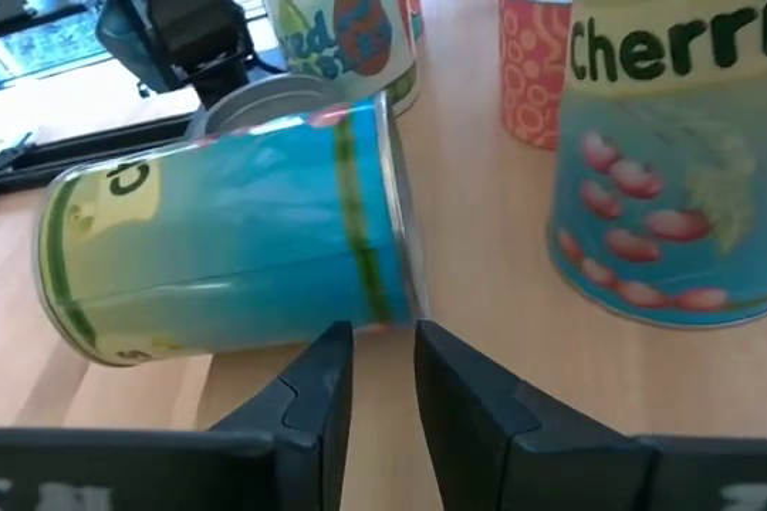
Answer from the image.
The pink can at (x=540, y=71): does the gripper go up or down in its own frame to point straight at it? Up
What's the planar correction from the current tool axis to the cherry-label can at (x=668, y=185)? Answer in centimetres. Right by 6.4 cm, up by 3.6 cm
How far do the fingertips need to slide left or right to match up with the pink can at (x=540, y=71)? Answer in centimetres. Right by 6.3 cm
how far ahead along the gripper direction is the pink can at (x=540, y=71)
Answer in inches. About 3.2 in
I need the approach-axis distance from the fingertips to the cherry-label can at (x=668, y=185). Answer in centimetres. About 0.5 cm
